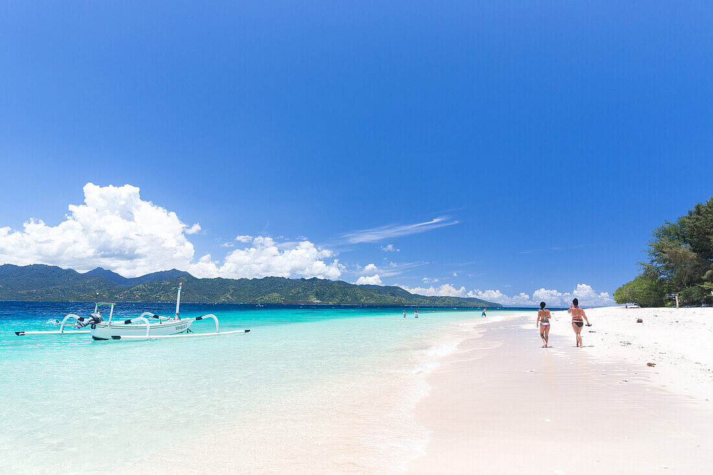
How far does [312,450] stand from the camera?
531 centimetres

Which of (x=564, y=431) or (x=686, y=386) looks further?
(x=686, y=386)

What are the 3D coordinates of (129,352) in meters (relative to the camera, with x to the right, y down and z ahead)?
(-12.85, 6.54, 18.88)

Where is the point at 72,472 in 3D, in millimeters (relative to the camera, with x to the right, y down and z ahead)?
(-4281, 3552, 5023)

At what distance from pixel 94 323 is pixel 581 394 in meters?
30.4

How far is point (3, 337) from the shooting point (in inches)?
1035

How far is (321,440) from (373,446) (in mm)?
947

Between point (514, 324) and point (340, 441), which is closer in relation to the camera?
point (340, 441)

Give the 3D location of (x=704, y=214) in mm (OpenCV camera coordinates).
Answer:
(47571, -3098, 45438)

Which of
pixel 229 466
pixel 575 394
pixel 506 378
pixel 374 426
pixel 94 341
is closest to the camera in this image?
pixel 229 466

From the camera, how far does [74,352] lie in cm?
1852

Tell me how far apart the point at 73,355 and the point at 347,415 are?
18196 millimetres

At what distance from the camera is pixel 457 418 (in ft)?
21.6

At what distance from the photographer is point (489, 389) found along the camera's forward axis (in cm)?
877

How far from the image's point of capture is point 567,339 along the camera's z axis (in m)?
20.5

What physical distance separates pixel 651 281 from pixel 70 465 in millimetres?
70465

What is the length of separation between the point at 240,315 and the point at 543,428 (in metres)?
77.2

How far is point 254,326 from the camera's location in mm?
42719

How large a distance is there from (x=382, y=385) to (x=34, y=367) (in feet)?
49.0

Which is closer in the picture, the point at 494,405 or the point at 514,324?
the point at 494,405

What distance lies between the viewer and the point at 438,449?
201 inches

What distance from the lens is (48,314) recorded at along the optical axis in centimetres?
5916

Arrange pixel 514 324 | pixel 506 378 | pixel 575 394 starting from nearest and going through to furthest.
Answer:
pixel 575 394 → pixel 506 378 → pixel 514 324
